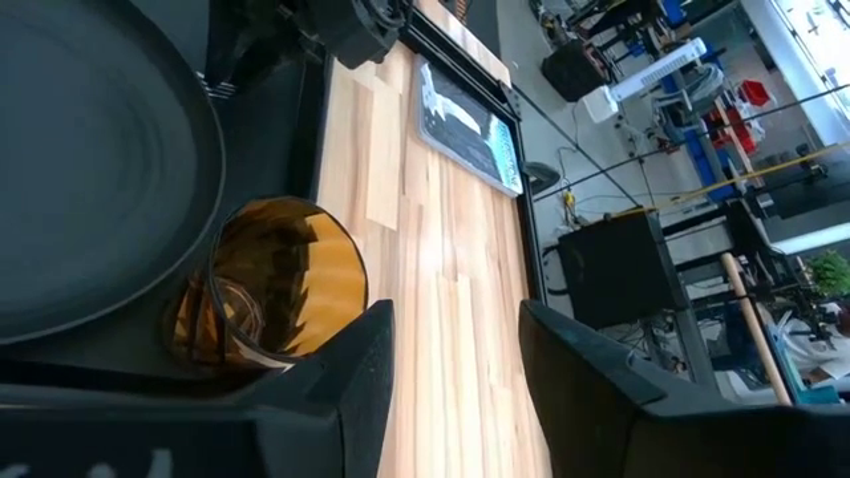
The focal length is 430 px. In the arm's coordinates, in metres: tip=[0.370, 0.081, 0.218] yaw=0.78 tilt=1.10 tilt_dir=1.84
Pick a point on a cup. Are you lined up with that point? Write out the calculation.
Cup: pixel (266, 299)
Going straight down, the gripper lands at: (169, 416)
Gap right in the image ≈ 0.041 m
Gap up in the image ≈ 0.084 m
Image right, in the arm's axes = (cos(yaw), sin(yaw)) = (cos(0.78), sin(0.78)) = (0.711, 0.703)
Image up, in the arm's axes = (-sin(yaw), cos(yaw)) = (-0.703, 0.711)
Move = gap right · image right + gap up · image up = 0.041 · (0.711, 0.703) + 0.084 · (-0.703, 0.711) = (-0.030, 0.089) m
Target = tip + move = (0.370, 0.081) + (-0.030, 0.089) = (0.340, 0.170) m
Distance to move = √((-0.030)² + 0.089²) = 0.094 m
Lined up (within 0.02 m)? 0.094 ≥ 0.02, so no
